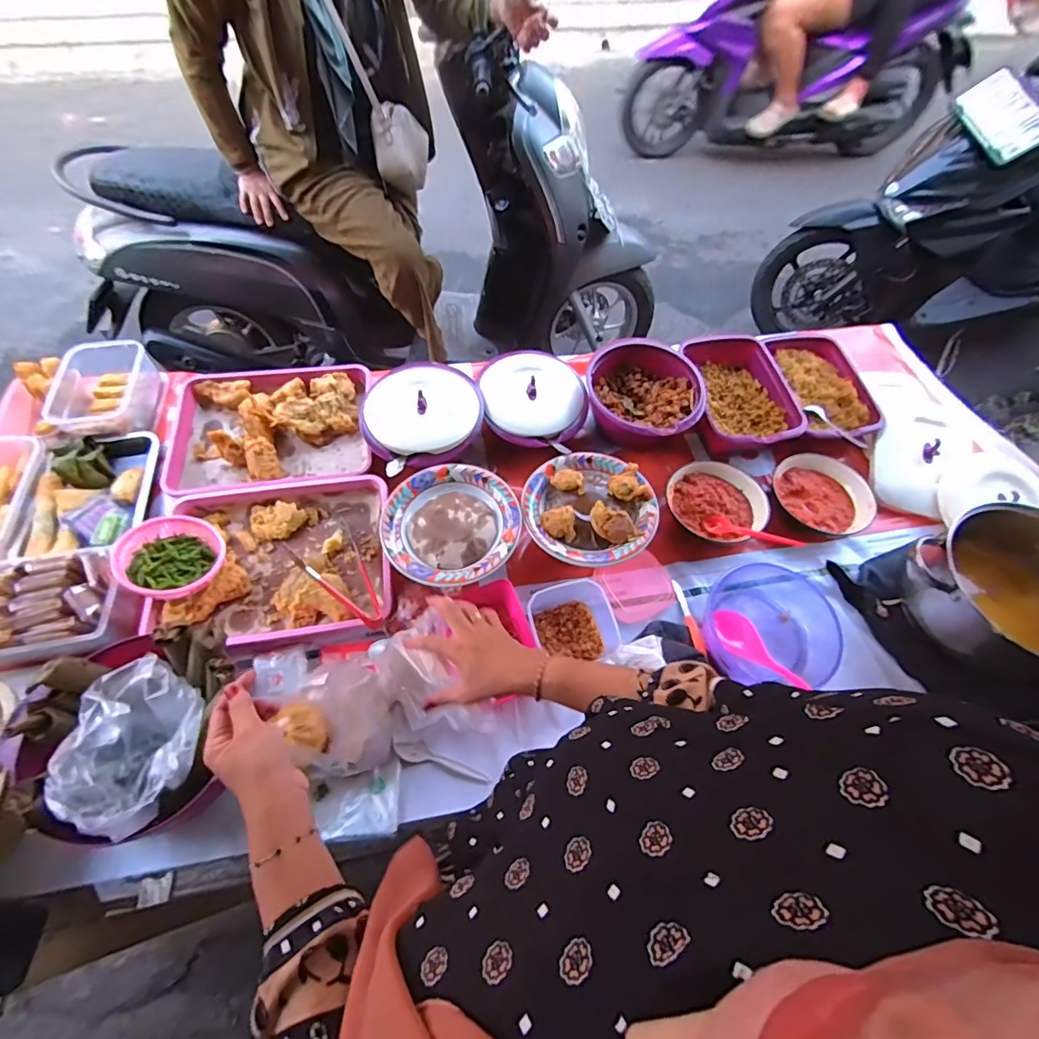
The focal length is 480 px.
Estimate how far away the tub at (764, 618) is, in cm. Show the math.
Edges: (701, 626), (841, 625)
True size ≈ 22.1 cm
Apparent size = √((841 - 701)² + (626 - 625)²) = 140 px
Depth = focal length · true size / apparent size = 480 · 22.1 / 140 = 75.8 cm
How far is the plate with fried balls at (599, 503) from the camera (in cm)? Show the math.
Edges: (521, 508), (659, 508)
True size ≈ 23.1 cm
Apparent size = 659 - 521 = 138 px
Depth = focal length · true size / apparent size = 480 · 23.1 / 138 = 80.3 cm
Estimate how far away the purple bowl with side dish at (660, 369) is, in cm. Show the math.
Edges: (587, 392), (706, 392)
True size ≈ 23.2 cm
Apparent size = 706 - 587 = 119 px
Depth = focal length · true size / apparent size = 480 · 23.2 / 119 = 93.6 cm
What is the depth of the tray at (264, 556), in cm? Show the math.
Edges: (165, 511), (376, 476)
True size ≈ 34.7 cm
Apparent size = √((376 - 165)² + (511 - 476)²) = 214 px
Depth = focal length · true size / apparent size = 480 · 34.7 / 214 = 77.8 cm
